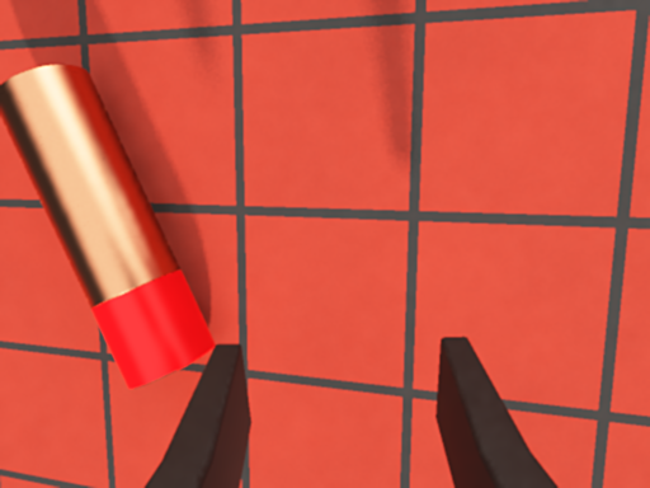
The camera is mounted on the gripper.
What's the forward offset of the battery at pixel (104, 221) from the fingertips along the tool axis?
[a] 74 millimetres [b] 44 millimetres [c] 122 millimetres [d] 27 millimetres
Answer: d
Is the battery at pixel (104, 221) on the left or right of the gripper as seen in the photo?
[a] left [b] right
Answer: a
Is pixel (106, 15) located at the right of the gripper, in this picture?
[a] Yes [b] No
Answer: b
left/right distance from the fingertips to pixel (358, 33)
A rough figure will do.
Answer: right: 4 millimetres
